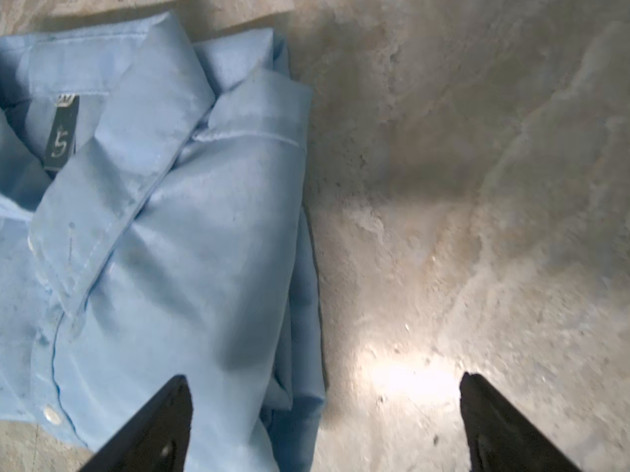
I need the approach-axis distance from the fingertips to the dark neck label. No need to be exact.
roughly 11 cm

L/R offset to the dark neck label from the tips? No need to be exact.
14 cm to the left

